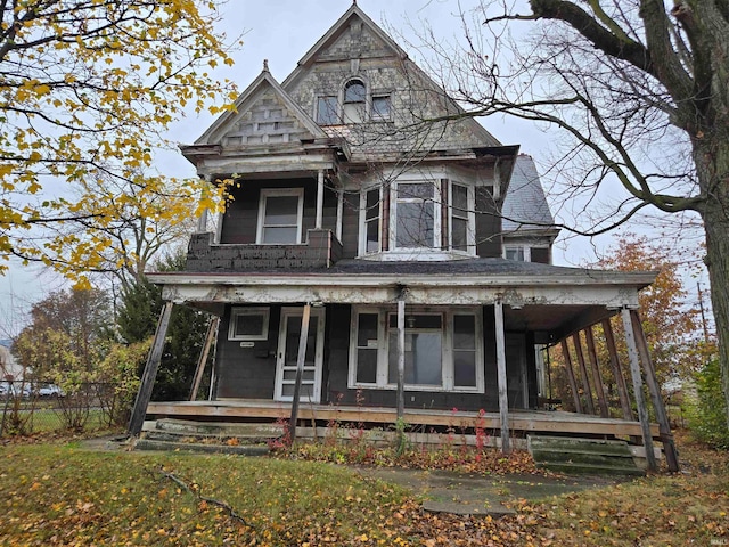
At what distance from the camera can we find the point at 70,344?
47.2 feet

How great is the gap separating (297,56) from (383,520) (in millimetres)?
12745

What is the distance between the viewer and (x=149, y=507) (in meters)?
5.96

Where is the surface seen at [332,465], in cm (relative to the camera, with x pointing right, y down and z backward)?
(-53, 312, -763)

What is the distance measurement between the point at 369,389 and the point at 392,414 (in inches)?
75.8

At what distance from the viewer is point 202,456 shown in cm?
801

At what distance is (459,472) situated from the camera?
7.89m

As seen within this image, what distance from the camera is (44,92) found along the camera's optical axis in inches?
190

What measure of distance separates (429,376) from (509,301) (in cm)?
300

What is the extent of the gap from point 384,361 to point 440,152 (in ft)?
17.9

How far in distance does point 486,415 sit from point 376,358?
3040 mm

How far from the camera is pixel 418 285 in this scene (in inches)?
379

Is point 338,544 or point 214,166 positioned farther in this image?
point 214,166

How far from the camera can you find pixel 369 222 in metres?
12.7

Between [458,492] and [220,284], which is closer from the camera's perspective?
[458,492]

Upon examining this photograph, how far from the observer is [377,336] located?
38.2 ft

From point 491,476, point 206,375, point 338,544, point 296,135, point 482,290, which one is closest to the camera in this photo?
point 338,544

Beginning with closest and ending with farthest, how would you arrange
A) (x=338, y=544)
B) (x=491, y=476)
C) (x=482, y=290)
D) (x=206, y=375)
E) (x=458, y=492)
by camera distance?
1. (x=338, y=544)
2. (x=458, y=492)
3. (x=491, y=476)
4. (x=482, y=290)
5. (x=206, y=375)

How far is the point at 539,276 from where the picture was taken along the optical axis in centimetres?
911

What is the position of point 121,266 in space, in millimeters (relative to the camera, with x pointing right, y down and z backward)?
(-3296, -100, -6355)

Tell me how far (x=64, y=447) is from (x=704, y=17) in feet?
39.8

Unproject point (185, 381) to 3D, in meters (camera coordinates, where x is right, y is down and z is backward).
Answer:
(-5.69, 3.41, -14.88)

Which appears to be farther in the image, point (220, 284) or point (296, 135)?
point (296, 135)
